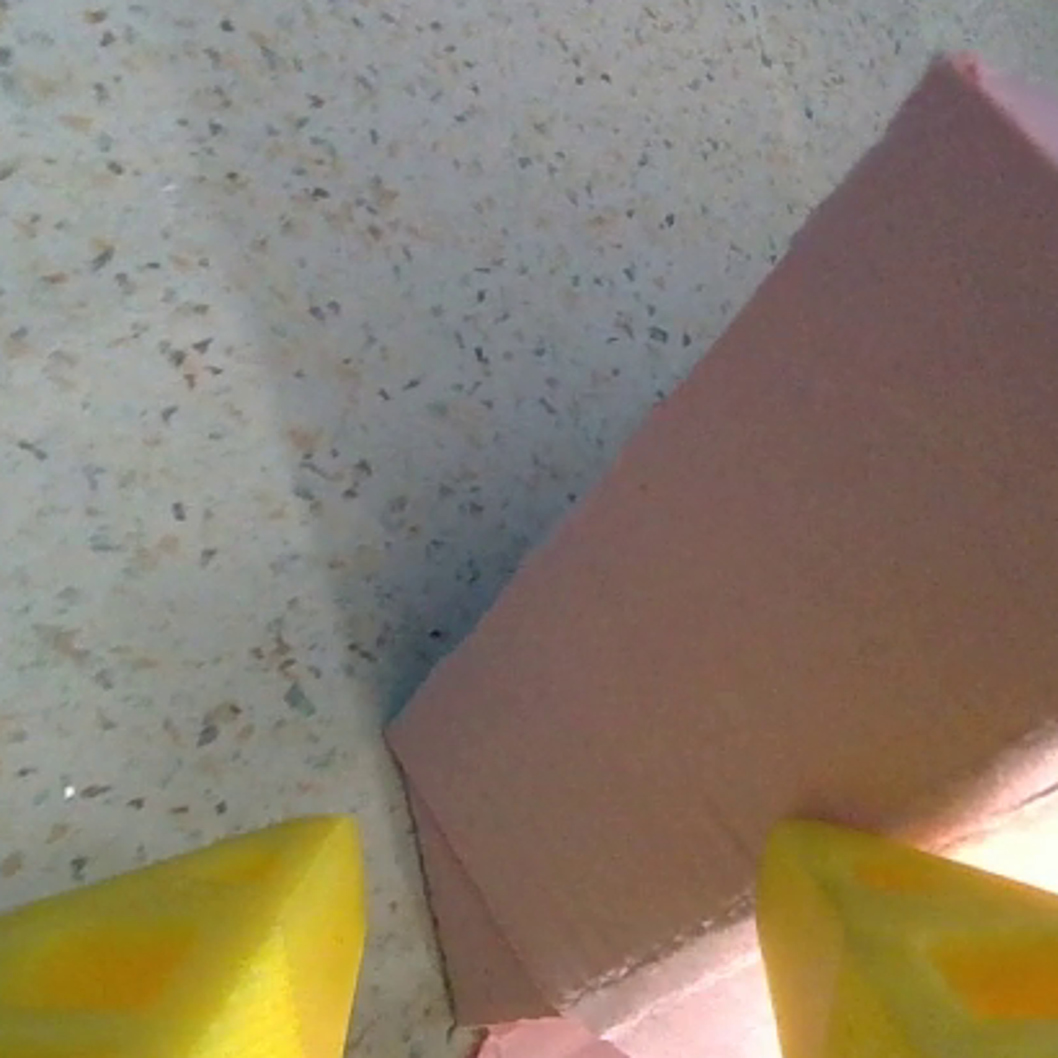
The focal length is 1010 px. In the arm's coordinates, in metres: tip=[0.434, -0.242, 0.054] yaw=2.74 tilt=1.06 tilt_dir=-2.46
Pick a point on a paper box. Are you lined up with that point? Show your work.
Paper box: at (1010, 476)
Spot straight below the gripper: (345, 881)
Error right in the picture ≈ 0.002 m
Error up in the picture ≈ 0.025 m
Picture right, in the arm's axes = (cos(yaw), sin(yaw)) = (cos(2.74), sin(2.74)) = (-0.920, 0.391)
Picture up, in the arm's axes = (-sin(yaw), cos(yaw)) = (-0.391, -0.920)
Move = error right × picture right + error up × picture up = 0.002 × (-0.920, 0.391) + 0.025 × (-0.391, -0.920) = (-0.012, -0.022) m
Target = tip + move = (0.434, -0.242) + (-0.012, -0.022) = (0.422, -0.264) m
Length of the move = √((-0.012)² + (-0.022)²) = 0.025 m
Lined up (within 0.02 m)? 0.025 ≥ 0.02, so no
